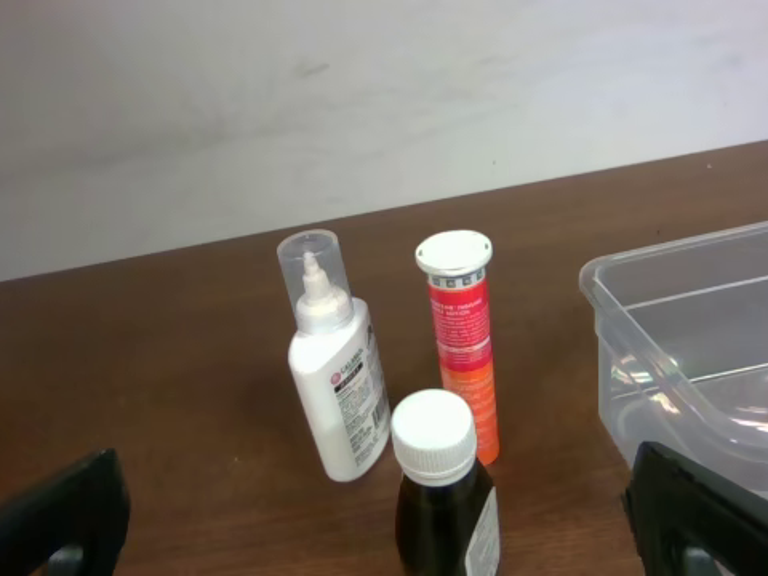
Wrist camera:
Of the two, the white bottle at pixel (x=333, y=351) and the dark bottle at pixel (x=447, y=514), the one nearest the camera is the dark bottle.
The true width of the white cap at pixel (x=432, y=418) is 29 mm.
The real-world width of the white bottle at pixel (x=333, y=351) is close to 47 mm.
